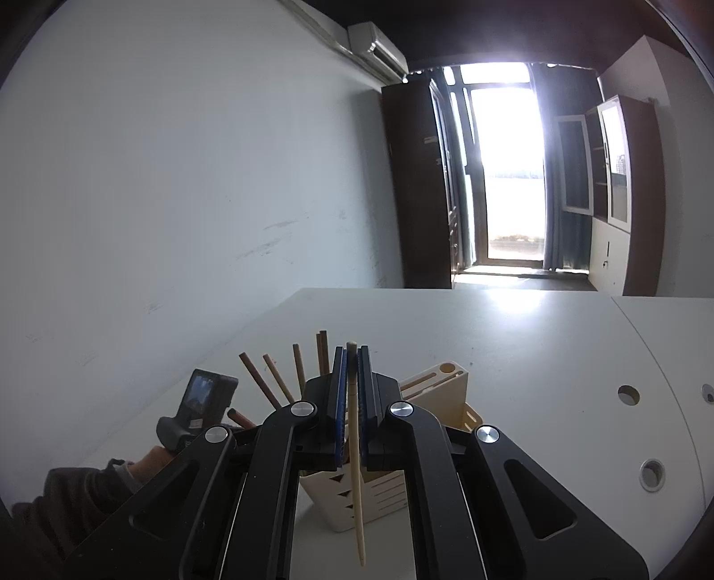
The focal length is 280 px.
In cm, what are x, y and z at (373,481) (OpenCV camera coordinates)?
(1.8, 17.9, 21.7)

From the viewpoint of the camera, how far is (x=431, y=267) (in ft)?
7.44

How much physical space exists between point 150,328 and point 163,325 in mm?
44

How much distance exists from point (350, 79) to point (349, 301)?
153.3 centimetres

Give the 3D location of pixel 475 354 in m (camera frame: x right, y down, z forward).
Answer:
(0.257, 0.131, 0.540)

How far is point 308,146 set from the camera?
45.00 inches

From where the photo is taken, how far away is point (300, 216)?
1.15 metres

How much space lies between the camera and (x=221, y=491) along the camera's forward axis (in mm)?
52

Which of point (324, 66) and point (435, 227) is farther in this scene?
point (435, 227)

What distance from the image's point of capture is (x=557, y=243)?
2326 mm

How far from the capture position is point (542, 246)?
8.547ft

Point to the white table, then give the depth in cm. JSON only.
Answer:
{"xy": [535, 348], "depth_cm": 50.2}

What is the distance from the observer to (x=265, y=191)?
3.124 ft

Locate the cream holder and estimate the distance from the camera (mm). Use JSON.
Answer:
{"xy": [437, 393], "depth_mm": 260}

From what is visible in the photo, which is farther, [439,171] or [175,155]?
[439,171]

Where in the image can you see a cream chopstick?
(355, 468)

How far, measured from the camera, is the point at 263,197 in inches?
37.20

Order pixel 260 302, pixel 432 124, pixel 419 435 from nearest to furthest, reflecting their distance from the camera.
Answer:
1. pixel 419 435
2. pixel 260 302
3. pixel 432 124

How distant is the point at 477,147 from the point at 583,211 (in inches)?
53.20

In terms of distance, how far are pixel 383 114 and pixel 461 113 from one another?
49.45 inches
